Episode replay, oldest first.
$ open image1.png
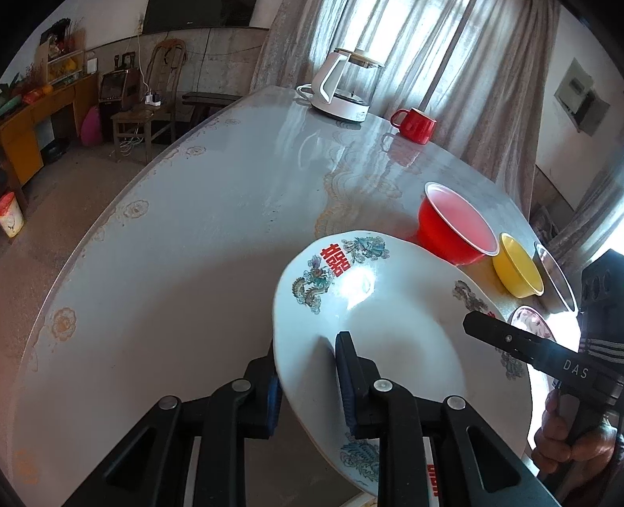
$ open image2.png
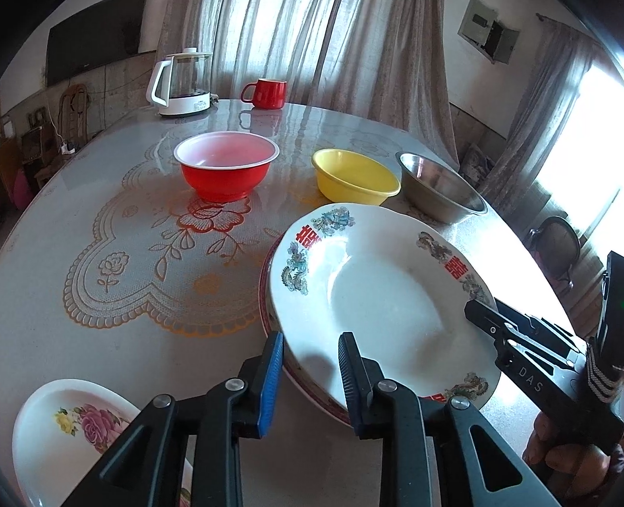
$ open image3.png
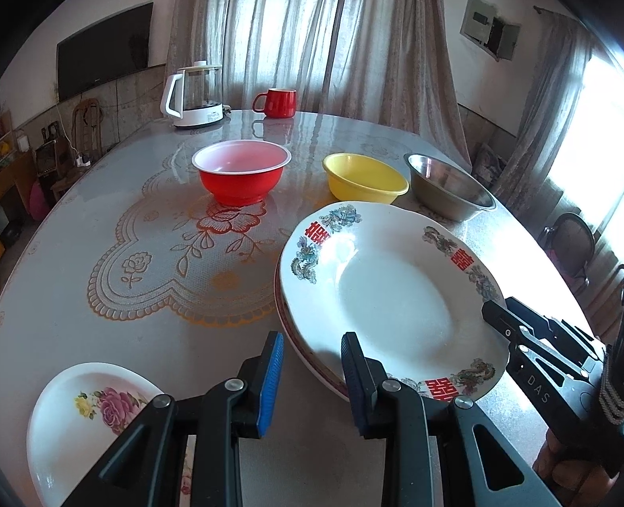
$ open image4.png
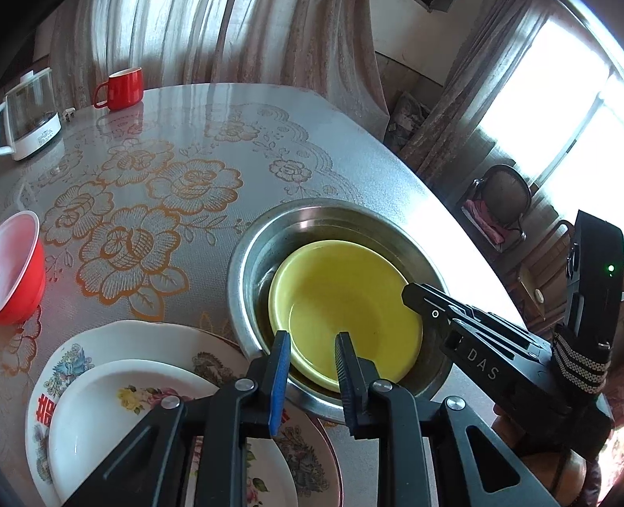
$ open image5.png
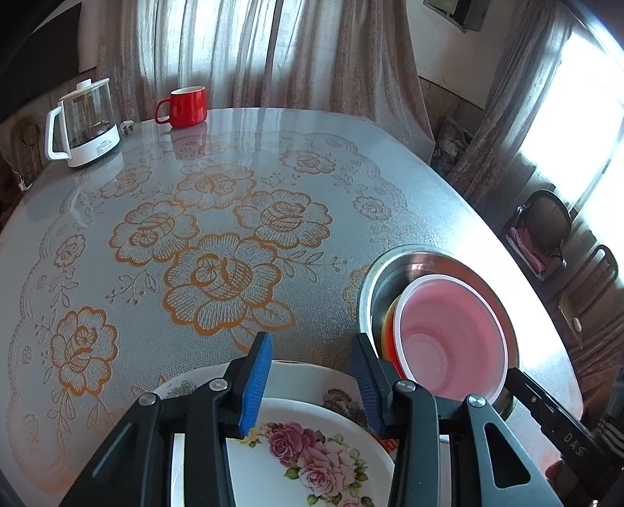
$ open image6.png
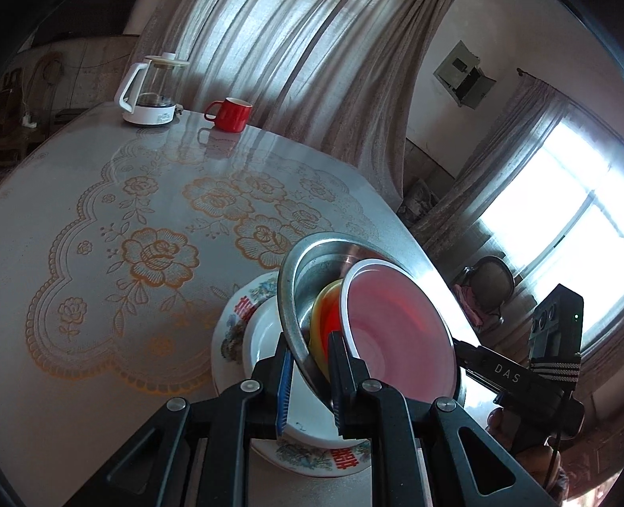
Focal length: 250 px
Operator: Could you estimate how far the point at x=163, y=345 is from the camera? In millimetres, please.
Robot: 162 millimeters.
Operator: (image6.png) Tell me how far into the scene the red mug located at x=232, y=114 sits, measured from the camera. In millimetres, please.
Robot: 539 millimeters.
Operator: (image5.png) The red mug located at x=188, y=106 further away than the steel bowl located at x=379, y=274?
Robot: Yes.
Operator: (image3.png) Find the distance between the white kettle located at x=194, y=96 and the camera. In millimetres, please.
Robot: 457 millimeters.
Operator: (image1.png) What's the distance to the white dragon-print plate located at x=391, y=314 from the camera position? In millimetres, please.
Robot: 171 millimeters.
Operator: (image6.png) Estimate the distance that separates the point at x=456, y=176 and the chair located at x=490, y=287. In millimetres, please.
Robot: 1358 millimeters.
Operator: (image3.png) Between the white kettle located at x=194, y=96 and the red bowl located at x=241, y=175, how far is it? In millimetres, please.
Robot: 444 millimeters.
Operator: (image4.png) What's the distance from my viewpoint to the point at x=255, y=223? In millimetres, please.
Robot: 171 millimeters.
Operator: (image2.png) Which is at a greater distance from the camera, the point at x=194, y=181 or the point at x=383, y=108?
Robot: The point at x=383, y=108.
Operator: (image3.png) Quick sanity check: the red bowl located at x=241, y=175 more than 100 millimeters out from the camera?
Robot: Yes.
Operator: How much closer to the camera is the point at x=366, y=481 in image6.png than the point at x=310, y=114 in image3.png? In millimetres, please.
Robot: 563 millimeters.
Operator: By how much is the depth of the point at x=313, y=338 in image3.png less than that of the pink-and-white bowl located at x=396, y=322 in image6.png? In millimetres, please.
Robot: 44 millimeters.
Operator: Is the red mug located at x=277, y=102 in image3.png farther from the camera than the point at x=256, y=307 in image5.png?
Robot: Yes.
